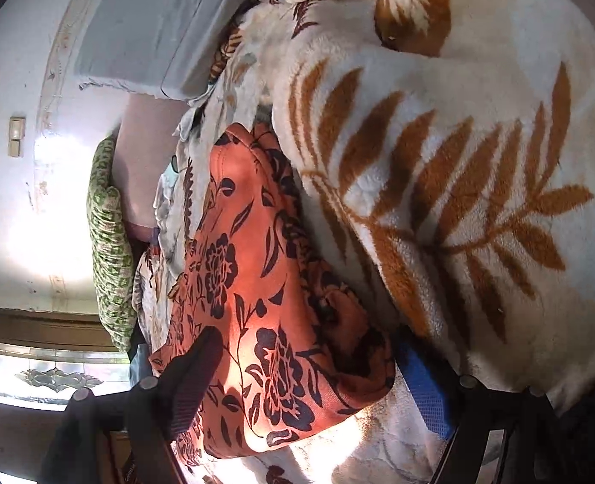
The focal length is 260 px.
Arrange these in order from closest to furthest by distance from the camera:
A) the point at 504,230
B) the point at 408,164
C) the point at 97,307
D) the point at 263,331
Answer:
the point at 504,230, the point at 408,164, the point at 263,331, the point at 97,307

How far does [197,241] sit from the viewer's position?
1.012ft

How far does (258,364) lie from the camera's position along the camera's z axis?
161mm

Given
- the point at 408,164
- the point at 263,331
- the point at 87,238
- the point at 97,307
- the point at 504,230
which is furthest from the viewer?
the point at 97,307

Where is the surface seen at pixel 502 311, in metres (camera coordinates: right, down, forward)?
(0.074, 0.024, 0.071)

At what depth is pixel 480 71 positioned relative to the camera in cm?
7.5

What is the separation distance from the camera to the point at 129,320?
0.786 m

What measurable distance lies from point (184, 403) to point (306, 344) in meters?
0.060

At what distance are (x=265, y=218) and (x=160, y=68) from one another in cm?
42.6

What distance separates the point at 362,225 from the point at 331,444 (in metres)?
0.141

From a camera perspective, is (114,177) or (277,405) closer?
(277,405)

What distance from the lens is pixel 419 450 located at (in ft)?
0.294

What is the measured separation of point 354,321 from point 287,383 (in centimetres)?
5.0

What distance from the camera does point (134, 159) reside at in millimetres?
579

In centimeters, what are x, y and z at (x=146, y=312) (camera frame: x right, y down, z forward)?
(-51.0, 22.7, 75.3)

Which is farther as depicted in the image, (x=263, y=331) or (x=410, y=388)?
(x=263, y=331)

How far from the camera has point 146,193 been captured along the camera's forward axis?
2.074ft

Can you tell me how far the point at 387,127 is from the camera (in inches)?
3.65

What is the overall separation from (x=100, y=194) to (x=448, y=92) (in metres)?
0.768

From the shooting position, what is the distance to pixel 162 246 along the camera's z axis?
1.863 ft

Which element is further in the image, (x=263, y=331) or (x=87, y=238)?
(x=87, y=238)

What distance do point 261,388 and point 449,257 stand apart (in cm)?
14.3

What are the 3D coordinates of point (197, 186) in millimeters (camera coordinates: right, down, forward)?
(-170, -95, 418)
